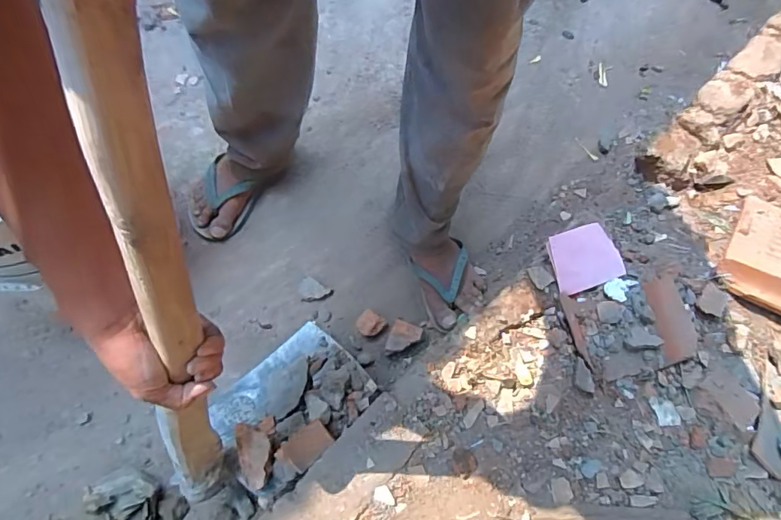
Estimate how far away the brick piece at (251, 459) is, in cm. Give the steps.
Edges: (253, 426), (253, 494)
Physical size: about 9.0 cm
Size in pixels = 494 - 426 = 68 px
Focal length: about 490 px
Distance from the camera = focal length * physical size / size in pixels = 490 * 9.0 / 68 = 64.9 cm
